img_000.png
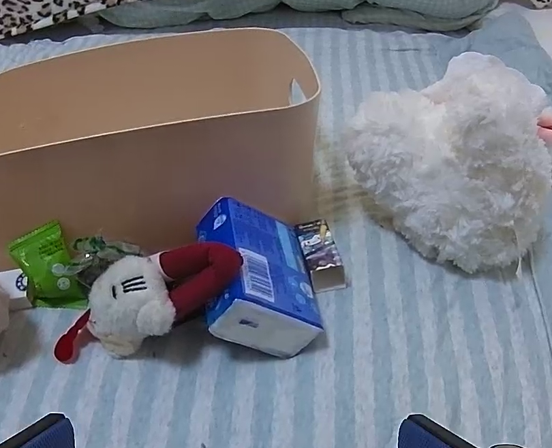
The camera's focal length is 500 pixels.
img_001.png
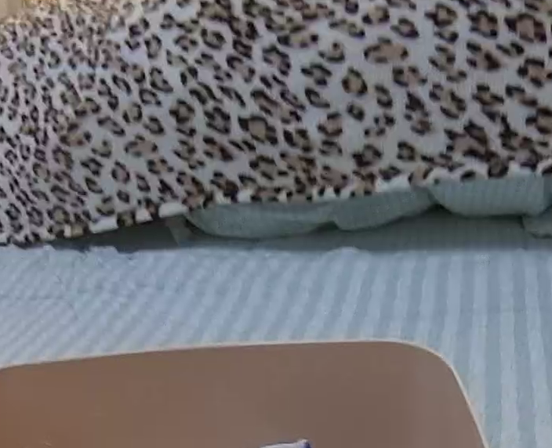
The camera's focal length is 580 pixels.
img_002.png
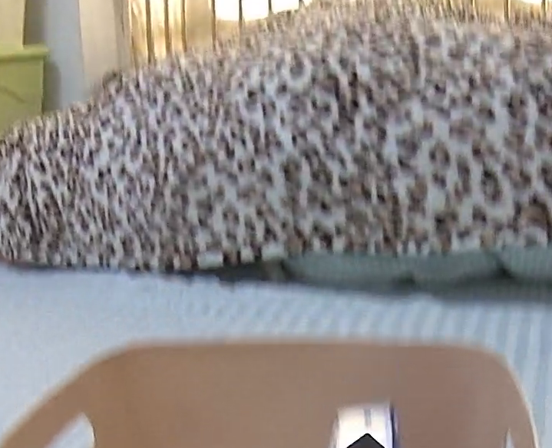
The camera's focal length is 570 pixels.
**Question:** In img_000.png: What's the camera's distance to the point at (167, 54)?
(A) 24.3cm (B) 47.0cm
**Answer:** (B)

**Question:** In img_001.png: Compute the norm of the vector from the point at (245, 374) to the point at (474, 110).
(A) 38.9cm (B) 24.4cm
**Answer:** (A)

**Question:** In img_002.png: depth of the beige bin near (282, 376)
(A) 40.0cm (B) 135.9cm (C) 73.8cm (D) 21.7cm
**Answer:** (A)

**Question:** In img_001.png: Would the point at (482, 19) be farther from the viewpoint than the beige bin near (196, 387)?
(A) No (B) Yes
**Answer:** (B)

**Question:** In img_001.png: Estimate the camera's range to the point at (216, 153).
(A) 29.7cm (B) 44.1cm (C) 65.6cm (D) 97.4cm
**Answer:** (C)

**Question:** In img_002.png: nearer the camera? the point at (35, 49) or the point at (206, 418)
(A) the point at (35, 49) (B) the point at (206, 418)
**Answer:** (B)

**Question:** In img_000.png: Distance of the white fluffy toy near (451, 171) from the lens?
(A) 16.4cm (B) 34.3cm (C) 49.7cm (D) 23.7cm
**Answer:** (B)

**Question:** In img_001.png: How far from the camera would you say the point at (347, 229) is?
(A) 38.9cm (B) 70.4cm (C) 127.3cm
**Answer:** (B)

